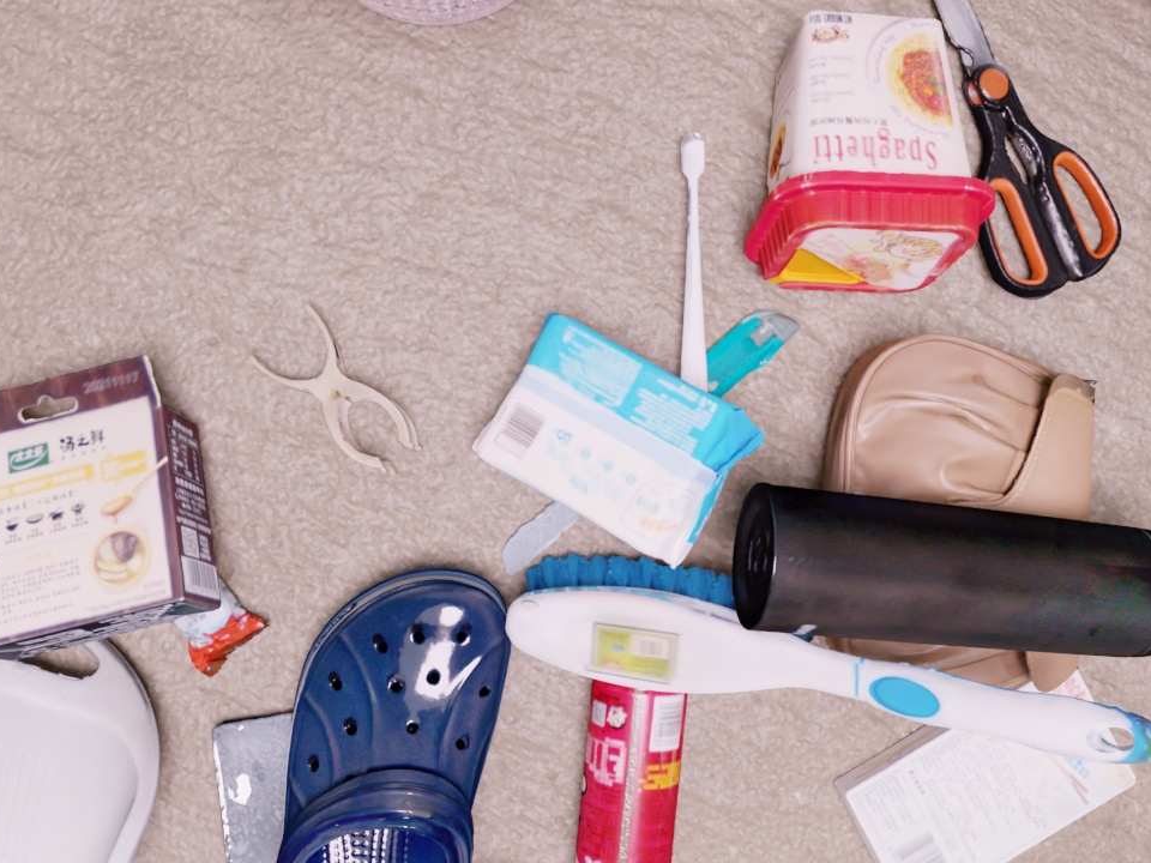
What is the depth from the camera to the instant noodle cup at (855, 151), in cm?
59.5
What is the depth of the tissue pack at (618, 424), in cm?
58.4
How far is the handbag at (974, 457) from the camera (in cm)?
60.1
